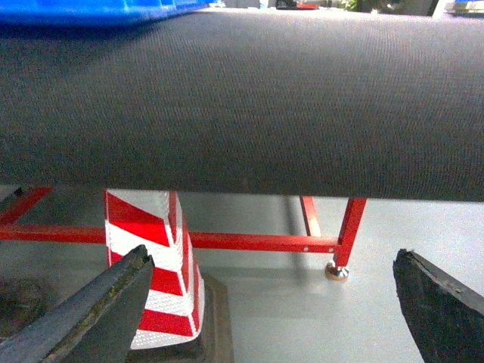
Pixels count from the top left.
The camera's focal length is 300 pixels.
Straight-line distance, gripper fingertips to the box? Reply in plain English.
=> Estimated at 12.3 cm.
